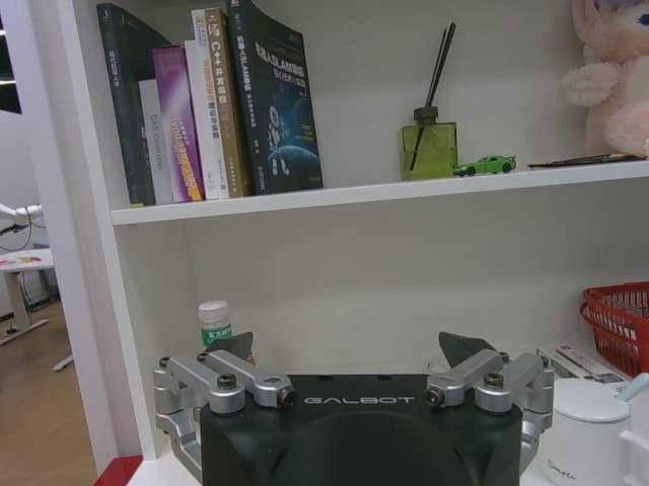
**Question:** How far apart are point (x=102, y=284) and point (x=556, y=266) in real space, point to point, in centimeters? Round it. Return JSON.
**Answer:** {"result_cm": 82}

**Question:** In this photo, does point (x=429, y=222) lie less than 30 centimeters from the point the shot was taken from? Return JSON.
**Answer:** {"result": false}

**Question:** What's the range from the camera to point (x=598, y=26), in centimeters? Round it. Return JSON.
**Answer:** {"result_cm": 60}

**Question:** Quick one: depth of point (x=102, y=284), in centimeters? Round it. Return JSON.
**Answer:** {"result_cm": 71}

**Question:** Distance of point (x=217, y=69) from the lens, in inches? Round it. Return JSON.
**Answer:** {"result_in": 19}

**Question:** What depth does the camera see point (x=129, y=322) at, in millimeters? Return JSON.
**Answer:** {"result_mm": 508}

